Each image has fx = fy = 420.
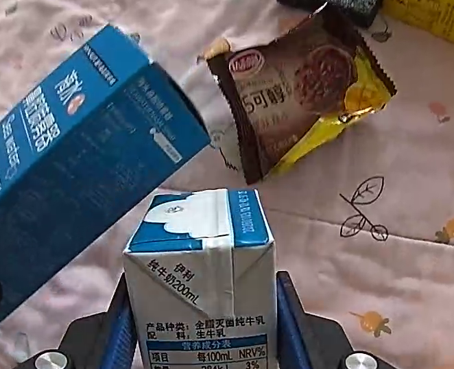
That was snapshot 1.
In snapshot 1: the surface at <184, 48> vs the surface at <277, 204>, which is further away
The surface at <184, 48>, it's more distant.
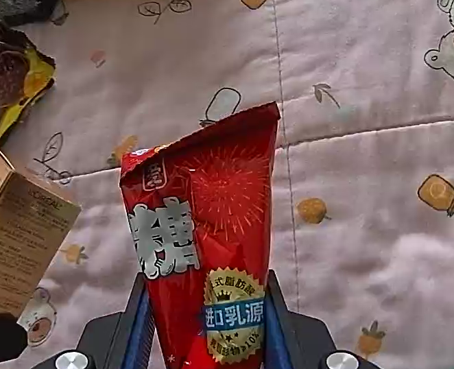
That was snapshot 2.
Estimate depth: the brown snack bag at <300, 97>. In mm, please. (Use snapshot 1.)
The brown snack bag at <300, 97> sits about 226 mm away.
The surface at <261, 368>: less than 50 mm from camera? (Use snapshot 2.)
No
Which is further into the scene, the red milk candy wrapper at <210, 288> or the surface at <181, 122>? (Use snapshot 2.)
The surface at <181, 122> is further.
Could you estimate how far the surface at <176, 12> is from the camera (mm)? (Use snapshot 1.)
The surface at <176, 12> sits about 283 mm away.
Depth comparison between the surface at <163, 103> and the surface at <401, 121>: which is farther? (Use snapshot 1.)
I think the surface at <401, 121>.
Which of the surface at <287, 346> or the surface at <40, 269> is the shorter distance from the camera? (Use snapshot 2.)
The surface at <287, 346> sits closer.
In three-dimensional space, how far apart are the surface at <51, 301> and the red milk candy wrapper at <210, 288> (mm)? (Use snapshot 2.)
Around 172 mm, point to point.
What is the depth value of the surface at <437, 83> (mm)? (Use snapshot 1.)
226 mm.
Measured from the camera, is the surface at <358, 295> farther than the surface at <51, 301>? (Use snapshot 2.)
No
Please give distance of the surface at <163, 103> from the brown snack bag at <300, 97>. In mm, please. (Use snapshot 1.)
Just about 112 mm.
